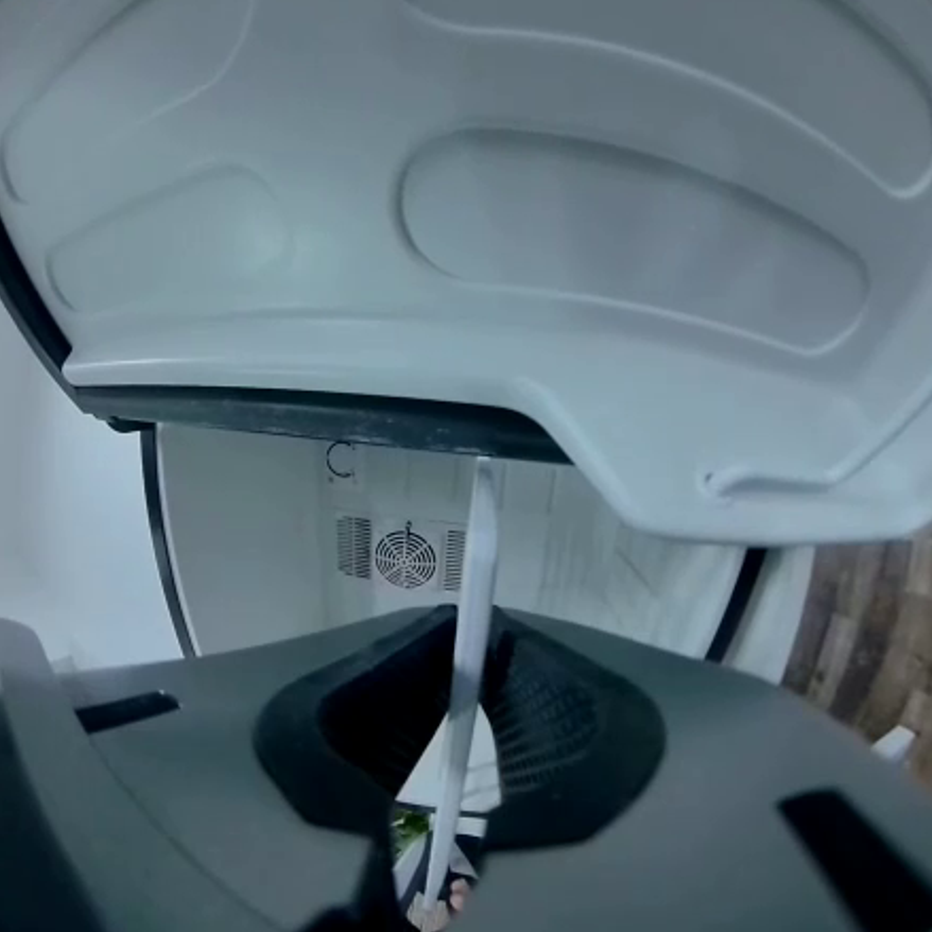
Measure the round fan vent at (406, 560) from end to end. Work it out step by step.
Real span ≈ 8.0 cm
Edge pixels: (386, 533), (423, 583)
Span in pixels = √((423 − 386)² + (583 − 533)²) = 62 px
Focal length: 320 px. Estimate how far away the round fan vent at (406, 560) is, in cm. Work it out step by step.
Depth = focal length × real span / span in pixels = 320 × 8.0 / 62 = 41.3 cm
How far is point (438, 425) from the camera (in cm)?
10.1
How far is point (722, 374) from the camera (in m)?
0.076
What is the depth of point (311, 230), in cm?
6.8
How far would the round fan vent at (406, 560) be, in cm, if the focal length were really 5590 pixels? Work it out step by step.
Depth = focal length × real span / span in pixels = 5590 × 8.0 / 62 = 721.3 cm
